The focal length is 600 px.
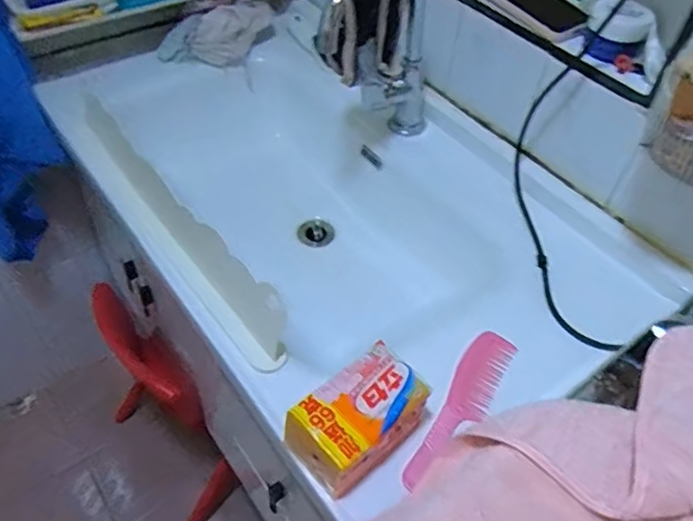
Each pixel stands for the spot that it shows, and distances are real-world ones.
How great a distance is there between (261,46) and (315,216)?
300mm

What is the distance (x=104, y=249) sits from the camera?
1.19 m

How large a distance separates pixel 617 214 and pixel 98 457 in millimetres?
1195

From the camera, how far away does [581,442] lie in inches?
17.01

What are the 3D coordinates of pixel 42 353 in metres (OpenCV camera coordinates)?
(-0.685, 0.209, 1.346)

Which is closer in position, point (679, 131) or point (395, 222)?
point (679, 131)

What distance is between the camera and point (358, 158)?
0.92 meters

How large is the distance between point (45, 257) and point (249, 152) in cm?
53.8

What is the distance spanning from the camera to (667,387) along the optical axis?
0.46 metres

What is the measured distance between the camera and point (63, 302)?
51.61 inches

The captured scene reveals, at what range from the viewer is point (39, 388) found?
1383 millimetres

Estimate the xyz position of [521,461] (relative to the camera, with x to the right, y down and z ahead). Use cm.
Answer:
(12.7, 14.5, 42.8)

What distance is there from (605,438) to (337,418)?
8.21 inches

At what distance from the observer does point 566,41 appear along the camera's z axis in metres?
0.71

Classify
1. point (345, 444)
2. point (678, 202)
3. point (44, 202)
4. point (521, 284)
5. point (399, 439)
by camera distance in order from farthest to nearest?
1. point (44, 202)
2. point (521, 284)
3. point (678, 202)
4. point (399, 439)
5. point (345, 444)

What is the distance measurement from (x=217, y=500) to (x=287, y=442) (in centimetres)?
81.0

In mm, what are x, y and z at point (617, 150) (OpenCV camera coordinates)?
(325, -131, 711)

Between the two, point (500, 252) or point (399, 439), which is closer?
point (399, 439)

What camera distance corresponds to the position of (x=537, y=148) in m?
0.78

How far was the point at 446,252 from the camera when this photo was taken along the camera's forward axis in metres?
0.83

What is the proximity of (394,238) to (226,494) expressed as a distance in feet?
2.32

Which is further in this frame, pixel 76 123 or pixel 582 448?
pixel 76 123

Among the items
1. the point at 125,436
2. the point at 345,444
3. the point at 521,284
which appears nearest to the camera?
the point at 345,444
